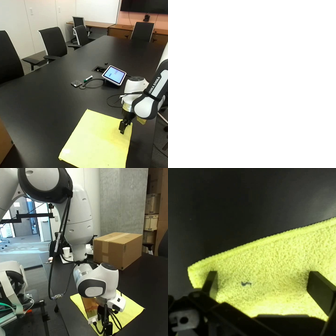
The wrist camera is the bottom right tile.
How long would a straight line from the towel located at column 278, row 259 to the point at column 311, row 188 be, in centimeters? Approximately 6.7 centimeters
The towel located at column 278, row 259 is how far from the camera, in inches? Approximately 6.2 inches
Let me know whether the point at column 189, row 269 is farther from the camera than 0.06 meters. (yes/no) Yes
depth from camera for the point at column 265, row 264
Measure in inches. Approximately 6.2 inches
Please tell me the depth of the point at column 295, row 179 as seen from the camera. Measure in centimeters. Approximately 15.1 centimeters
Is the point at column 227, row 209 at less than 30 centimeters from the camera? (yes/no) Yes
